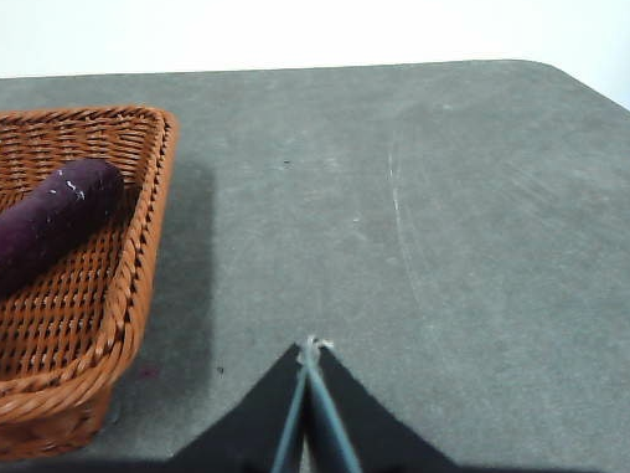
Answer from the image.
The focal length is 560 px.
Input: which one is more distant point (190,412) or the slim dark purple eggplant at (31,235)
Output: The slim dark purple eggplant at (31,235).
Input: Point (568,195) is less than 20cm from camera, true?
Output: No.
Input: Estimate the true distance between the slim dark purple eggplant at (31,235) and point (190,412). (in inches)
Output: About 5.5in.
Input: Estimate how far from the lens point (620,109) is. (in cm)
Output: About 61.2cm.
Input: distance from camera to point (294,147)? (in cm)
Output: About 52.6cm.
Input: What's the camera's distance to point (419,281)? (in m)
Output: About 0.353m.
